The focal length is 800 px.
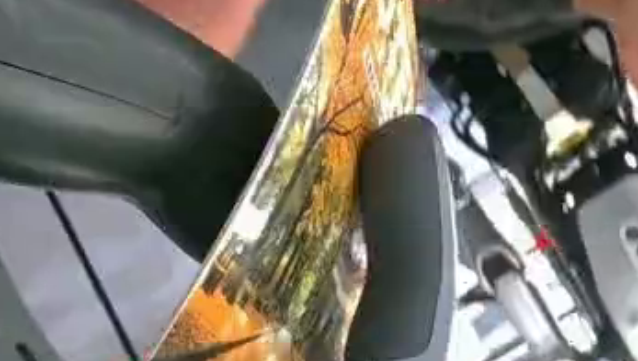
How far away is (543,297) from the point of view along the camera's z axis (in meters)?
1.597

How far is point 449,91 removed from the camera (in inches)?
70.89

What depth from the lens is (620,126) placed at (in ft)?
5.378

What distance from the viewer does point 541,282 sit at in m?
1.613
